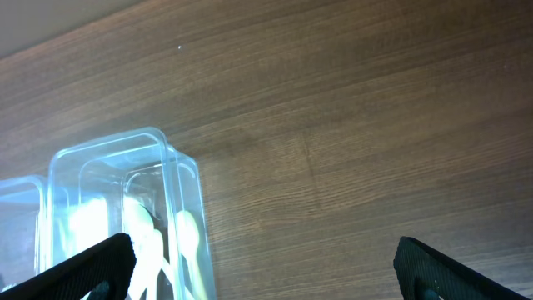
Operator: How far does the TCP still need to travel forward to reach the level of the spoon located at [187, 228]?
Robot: 19.0 cm
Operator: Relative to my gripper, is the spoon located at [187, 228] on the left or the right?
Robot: Left
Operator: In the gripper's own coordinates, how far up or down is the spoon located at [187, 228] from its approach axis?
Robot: 15.7 cm down
